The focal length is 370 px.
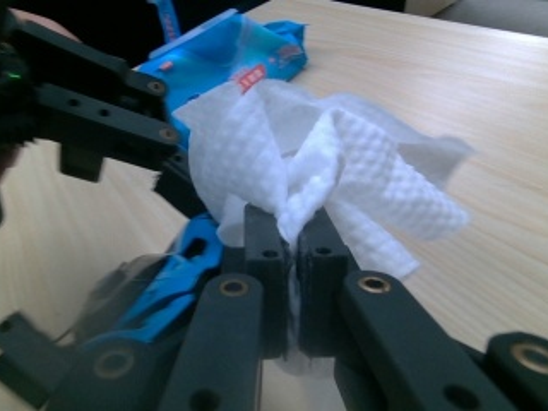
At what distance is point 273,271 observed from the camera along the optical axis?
76mm

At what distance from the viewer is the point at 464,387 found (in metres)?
0.047

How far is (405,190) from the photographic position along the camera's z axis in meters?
0.106

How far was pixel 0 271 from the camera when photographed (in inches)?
11.41

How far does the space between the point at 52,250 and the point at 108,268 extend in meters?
0.066

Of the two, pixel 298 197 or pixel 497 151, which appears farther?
pixel 497 151

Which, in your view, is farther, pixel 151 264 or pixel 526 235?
pixel 526 235

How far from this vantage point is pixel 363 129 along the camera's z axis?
3.89 inches

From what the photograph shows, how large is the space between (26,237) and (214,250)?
28.8 centimetres

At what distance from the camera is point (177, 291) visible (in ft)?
0.369

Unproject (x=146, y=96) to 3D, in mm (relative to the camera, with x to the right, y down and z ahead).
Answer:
(-50, -42, 141)

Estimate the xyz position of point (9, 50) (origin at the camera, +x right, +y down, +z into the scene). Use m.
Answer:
(-0.084, -0.049, 0.112)

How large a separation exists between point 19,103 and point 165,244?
0.175 m

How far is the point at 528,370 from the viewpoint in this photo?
0.051 metres

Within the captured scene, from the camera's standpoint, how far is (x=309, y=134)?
0.321 ft

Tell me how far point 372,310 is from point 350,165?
48mm
